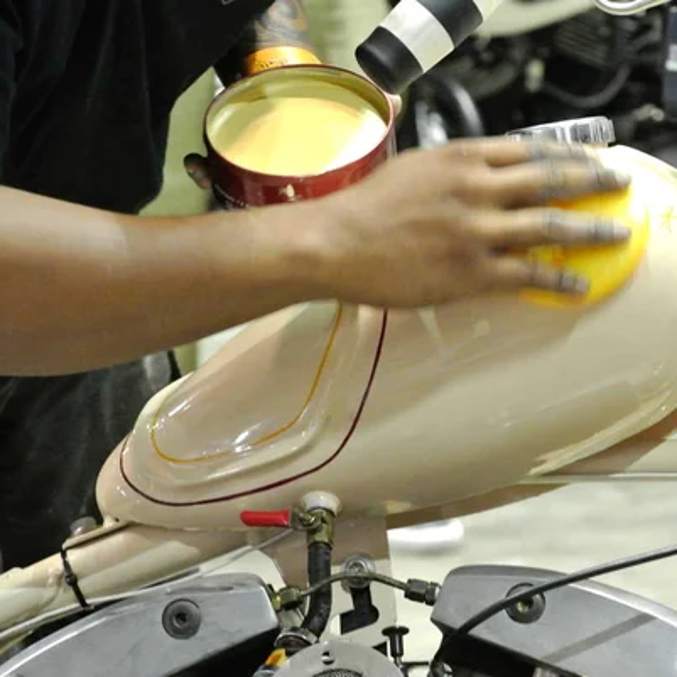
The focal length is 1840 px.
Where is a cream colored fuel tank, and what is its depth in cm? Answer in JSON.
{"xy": [438, 385], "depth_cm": 114.6}
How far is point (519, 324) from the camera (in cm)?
112.7
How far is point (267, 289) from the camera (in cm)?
108.2
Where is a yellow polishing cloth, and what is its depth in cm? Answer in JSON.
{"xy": [598, 257], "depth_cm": 110.0}
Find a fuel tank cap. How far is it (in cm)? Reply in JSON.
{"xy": [571, 132], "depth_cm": 115.4}
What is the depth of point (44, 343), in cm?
109.8
